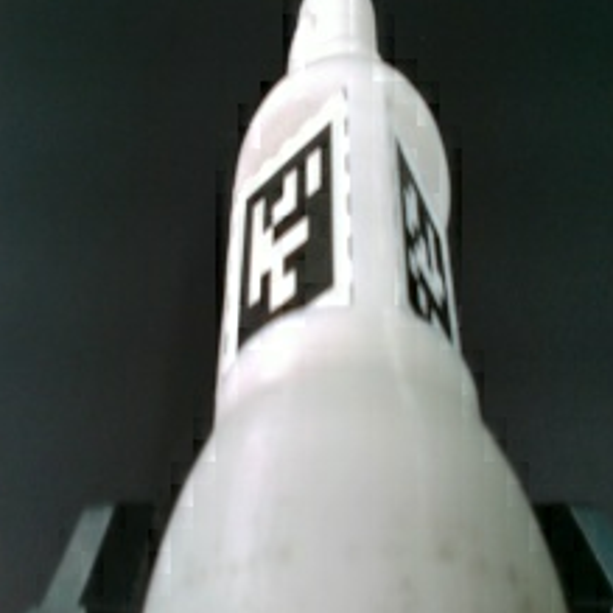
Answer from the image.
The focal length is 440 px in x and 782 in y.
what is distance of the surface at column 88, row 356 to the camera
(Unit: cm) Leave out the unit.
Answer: 11.9
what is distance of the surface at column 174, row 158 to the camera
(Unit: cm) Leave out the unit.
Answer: 13.5
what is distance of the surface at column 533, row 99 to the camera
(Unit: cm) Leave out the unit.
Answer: 14.7
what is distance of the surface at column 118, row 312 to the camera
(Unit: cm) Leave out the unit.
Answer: 12.2
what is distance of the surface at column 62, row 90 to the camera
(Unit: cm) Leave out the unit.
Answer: 13.9
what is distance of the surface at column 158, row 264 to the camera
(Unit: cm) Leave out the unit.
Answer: 12.6
